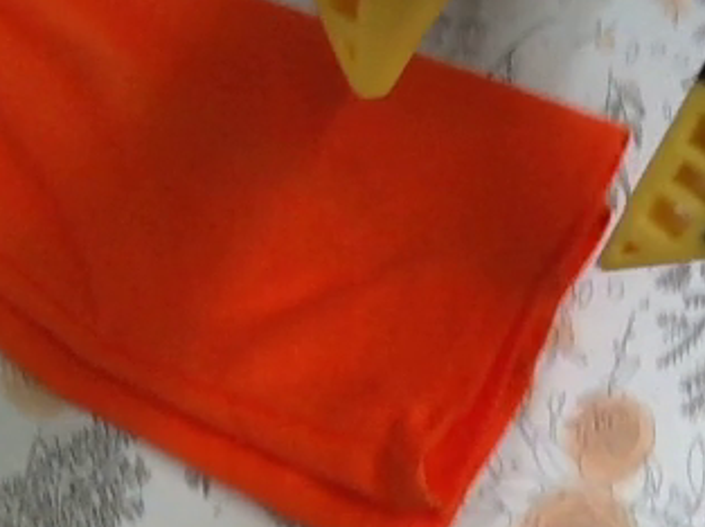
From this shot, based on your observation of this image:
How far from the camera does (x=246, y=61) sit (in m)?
0.37

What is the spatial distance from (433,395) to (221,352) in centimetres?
7.9

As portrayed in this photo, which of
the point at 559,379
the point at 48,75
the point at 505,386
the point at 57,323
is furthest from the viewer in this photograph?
the point at 48,75

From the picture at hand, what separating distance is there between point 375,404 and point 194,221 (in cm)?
10.6

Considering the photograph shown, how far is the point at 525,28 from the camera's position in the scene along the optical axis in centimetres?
37.9

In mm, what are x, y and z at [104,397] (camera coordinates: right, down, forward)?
(-84, 47, 312)

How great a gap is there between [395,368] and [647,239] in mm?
101

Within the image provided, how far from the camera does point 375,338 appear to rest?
0.955 feet

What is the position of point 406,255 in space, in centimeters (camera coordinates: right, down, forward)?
(2.0, -0.2, 31.3)

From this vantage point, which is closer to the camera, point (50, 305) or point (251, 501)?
point (251, 501)

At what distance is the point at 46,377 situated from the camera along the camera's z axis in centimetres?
32.0

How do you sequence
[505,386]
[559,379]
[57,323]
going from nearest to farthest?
[505,386] → [559,379] → [57,323]

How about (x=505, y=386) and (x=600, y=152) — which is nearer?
(x=505, y=386)

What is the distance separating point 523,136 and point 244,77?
11.3cm

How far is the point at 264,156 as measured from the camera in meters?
0.34

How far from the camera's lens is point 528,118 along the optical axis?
33.9 cm

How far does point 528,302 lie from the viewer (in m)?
0.29

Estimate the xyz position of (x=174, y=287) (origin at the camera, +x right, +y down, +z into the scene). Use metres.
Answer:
(-0.062, 0.009, 0.321)

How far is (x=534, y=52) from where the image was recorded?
372mm

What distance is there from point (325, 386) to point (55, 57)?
0.19 metres

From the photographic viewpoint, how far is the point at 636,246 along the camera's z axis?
0.688 feet

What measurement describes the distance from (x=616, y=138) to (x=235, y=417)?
0.17m
